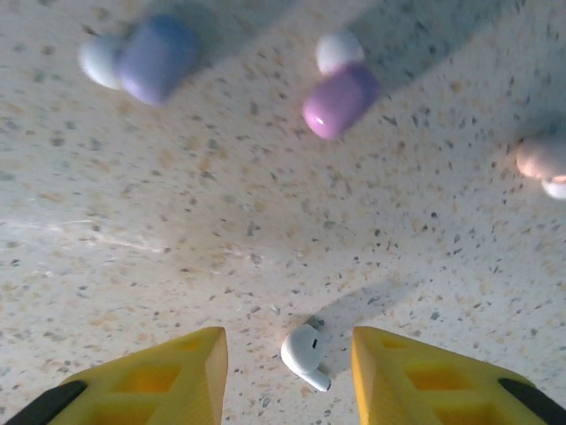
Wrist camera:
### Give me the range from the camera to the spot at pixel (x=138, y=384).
0.071 meters.

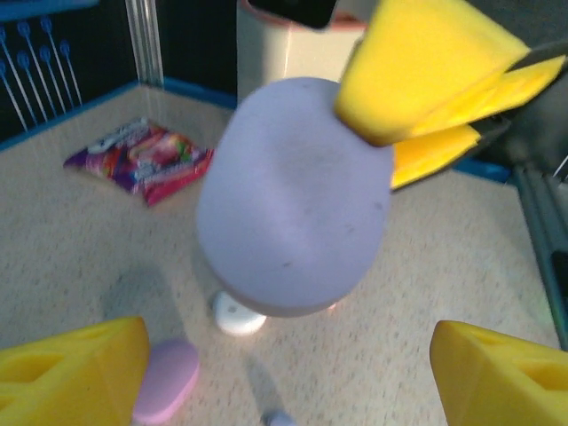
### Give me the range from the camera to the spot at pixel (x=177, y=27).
0.664 meters.

